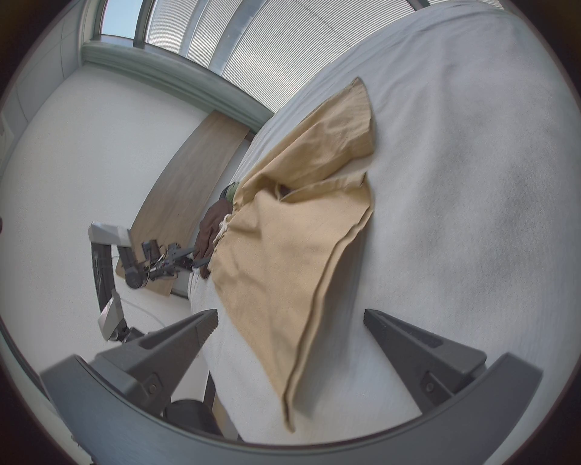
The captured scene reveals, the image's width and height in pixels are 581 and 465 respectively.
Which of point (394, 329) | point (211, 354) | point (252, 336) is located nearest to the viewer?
point (394, 329)

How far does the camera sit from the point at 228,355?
0.201 meters

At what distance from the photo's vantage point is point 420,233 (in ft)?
0.270

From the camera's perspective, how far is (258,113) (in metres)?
1.114

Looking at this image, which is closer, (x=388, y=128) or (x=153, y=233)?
(x=388, y=128)

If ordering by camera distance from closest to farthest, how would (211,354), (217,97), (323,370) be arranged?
(323,370) → (211,354) → (217,97)

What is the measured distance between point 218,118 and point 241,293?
1.514 metres

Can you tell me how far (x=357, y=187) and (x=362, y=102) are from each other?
5.79 inches

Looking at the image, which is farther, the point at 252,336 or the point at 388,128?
the point at 252,336

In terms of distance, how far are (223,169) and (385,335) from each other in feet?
4.274

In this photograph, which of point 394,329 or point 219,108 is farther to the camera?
point 219,108

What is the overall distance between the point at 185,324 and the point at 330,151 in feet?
0.652

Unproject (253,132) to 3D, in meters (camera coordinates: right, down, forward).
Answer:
(-0.346, -0.949, 1.291)

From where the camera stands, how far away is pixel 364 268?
0.106 meters

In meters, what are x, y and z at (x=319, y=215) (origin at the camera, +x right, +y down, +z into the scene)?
(0.027, -0.017, 0.145)

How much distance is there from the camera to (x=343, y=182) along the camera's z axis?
0.148 m

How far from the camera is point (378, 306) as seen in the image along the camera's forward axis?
8.7 centimetres

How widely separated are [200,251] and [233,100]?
1233 millimetres

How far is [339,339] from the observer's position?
9.6cm

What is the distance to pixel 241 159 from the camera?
1217mm

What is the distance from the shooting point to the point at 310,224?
141mm

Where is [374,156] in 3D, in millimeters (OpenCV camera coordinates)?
(85, -77, 136)

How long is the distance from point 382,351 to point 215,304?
0.369 metres
